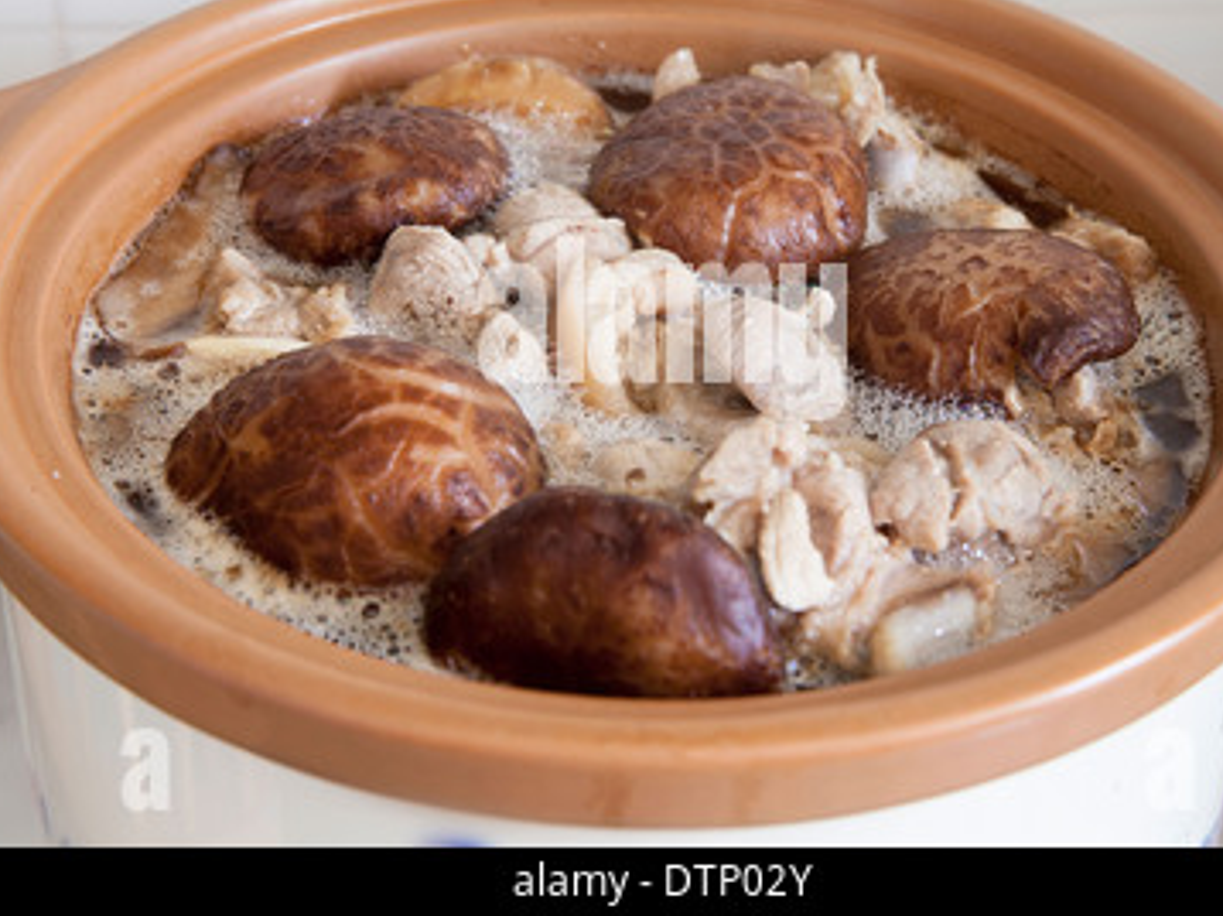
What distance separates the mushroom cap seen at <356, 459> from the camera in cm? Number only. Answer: 39.7
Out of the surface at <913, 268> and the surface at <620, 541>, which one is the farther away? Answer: surface at <913, 268>
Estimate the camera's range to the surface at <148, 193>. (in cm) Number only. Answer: 46.7
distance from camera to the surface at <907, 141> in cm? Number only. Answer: 48.6
